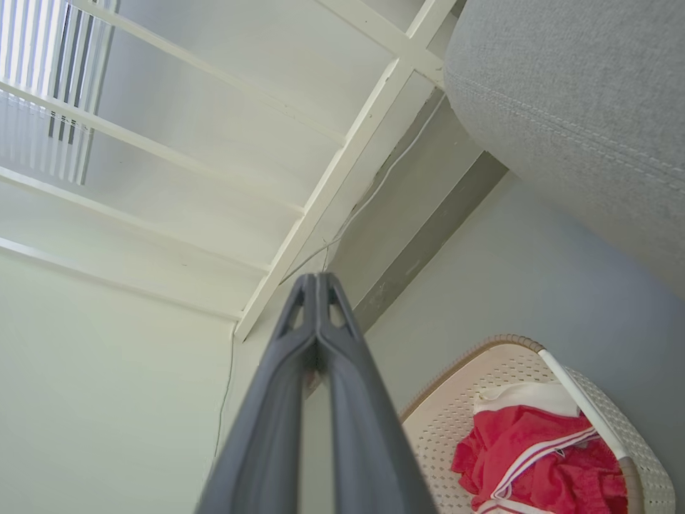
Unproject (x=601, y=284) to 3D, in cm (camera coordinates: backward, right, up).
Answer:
(-48.1, 33.4, -3.5)

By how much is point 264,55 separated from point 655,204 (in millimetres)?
850

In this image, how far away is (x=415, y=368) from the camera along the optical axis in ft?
2.32

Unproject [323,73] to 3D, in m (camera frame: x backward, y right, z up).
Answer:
(-0.864, -0.046, 0.458)

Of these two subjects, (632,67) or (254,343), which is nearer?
(632,67)

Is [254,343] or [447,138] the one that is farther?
[254,343]

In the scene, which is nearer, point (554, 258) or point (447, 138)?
point (554, 258)

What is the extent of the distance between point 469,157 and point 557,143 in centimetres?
45.7

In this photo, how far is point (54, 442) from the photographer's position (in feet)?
2.51

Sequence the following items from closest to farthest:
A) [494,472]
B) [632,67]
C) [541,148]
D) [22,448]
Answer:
[632,67] → [541,148] → [494,472] → [22,448]

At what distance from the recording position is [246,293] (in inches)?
41.50

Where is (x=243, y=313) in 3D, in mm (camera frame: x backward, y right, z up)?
(-991, -285, -164)

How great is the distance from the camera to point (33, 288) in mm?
781

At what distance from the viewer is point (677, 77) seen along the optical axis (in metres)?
0.17

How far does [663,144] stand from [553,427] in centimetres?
37.0

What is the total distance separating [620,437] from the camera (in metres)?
0.30

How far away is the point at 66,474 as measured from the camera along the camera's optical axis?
0.77m

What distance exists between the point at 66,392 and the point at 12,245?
387 millimetres

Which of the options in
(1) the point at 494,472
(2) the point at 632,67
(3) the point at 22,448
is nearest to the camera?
(2) the point at 632,67

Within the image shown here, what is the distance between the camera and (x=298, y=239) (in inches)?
33.68

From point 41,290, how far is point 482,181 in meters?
1.05

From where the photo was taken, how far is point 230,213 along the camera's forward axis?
1.04 metres

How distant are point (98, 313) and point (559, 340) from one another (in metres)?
0.99
